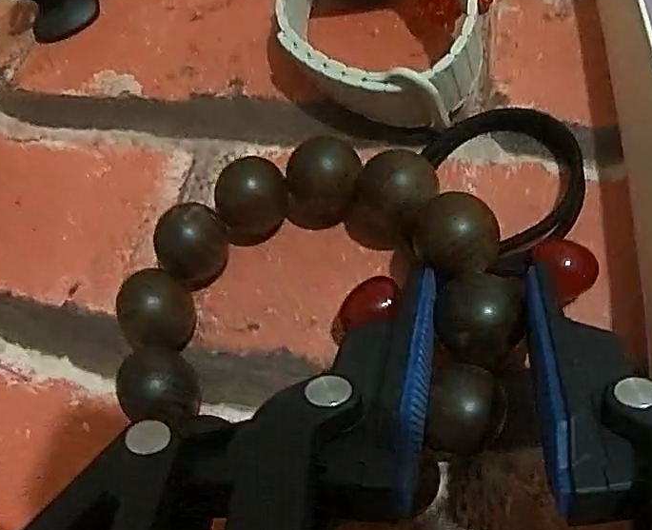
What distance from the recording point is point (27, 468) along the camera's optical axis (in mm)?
137

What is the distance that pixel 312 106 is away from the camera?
6.96 inches

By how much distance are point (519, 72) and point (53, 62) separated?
17.7 centimetres

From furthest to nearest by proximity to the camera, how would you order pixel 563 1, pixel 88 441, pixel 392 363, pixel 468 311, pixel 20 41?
pixel 20 41, pixel 563 1, pixel 88 441, pixel 468 311, pixel 392 363

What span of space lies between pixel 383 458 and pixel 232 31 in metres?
0.17

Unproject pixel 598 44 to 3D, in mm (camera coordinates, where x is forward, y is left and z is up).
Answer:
(171, -90, 73)

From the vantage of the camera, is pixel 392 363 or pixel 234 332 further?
pixel 234 332

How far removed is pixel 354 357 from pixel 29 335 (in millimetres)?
111

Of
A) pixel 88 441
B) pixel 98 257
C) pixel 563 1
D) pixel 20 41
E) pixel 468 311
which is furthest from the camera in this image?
pixel 20 41

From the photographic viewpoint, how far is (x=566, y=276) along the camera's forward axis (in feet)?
0.42

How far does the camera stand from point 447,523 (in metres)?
0.12

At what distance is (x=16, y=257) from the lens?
16.7 cm

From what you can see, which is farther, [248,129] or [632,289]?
[248,129]

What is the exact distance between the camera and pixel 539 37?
0.18m

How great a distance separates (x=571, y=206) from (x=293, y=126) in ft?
0.28

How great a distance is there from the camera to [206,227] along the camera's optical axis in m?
0.14

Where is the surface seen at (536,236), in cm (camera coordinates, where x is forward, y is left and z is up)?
(14.3, -5.3, 0.6)

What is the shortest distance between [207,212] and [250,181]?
0.046ft

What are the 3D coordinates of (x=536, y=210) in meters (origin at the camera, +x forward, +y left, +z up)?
(0.148, -0.055, 0.014)

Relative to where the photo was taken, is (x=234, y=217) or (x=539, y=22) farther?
(x=539, y=22)

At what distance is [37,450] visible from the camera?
0.456ft

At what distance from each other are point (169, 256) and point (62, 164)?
6.8 cm

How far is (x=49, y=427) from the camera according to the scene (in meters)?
0.14
